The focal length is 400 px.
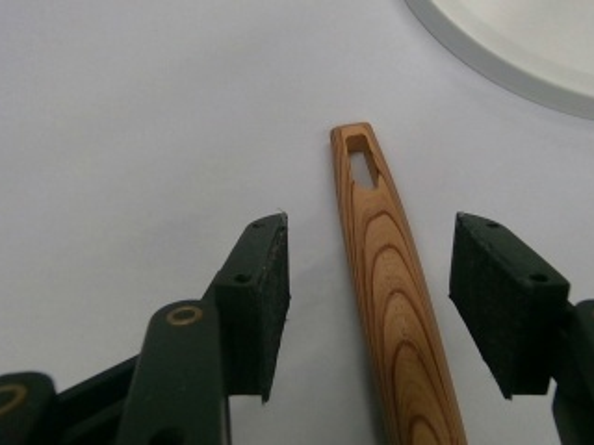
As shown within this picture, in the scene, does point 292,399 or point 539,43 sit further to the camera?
point 539,43

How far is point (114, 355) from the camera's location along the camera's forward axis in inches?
5.28

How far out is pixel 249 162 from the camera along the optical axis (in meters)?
0.15

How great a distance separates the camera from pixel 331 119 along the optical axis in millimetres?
158

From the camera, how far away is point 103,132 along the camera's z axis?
0.16m

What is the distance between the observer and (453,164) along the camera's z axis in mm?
150

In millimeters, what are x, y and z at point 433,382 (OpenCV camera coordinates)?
(40, 47, 116)

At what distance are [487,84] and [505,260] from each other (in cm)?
11.4

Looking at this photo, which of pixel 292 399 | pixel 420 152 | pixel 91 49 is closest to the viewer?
pixel 292 399

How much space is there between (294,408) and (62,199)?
0.11m

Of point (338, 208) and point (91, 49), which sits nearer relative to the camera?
point (338, 208)

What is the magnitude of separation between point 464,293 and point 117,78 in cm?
15.4

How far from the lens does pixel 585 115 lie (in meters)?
0.15

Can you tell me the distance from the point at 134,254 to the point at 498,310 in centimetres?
11.8

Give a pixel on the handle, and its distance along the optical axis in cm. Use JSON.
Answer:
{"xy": [390, 279], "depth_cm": 12.7}

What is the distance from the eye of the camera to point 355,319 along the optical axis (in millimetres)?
134

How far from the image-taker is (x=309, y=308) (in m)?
0.14

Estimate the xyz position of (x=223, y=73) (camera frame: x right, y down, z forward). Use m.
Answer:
(-0.029, -0.061, 0.166)
